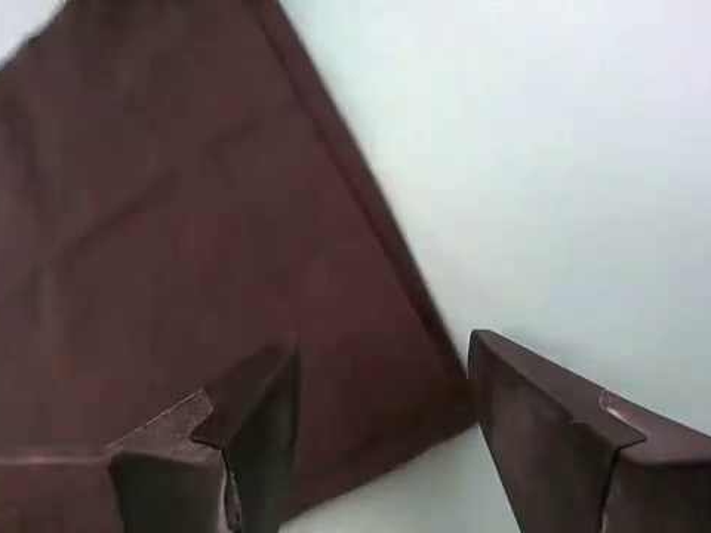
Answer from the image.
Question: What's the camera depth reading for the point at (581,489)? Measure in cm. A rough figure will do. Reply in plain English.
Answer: The camera is 7 centimeters from the point at (581,489).

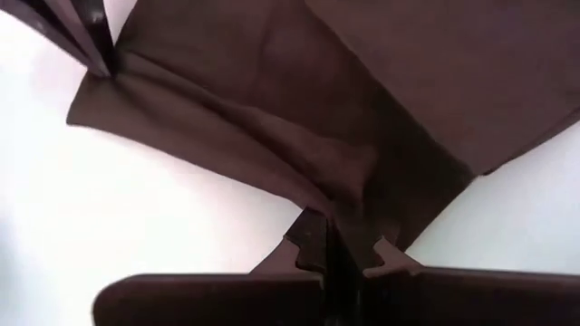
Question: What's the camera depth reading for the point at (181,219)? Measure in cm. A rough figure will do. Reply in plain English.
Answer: The camera is 18 centimeters from the point at (181,219).

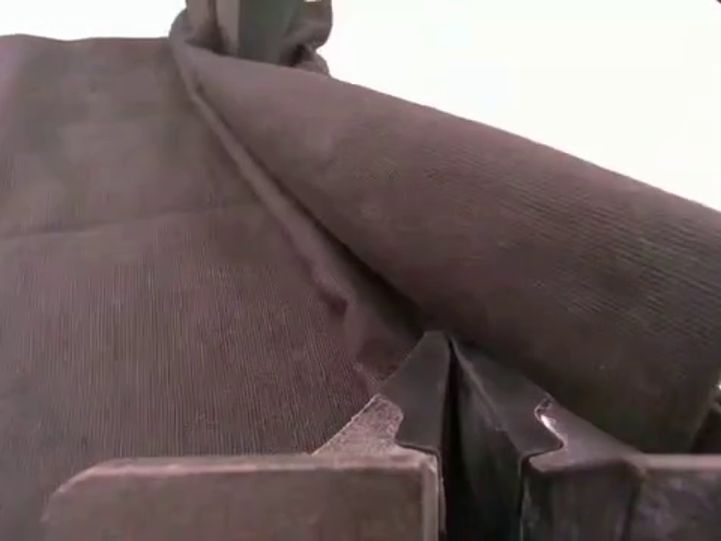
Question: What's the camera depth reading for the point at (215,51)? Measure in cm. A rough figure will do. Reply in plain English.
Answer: The camera is 19 centimeters from the point at (215,51).

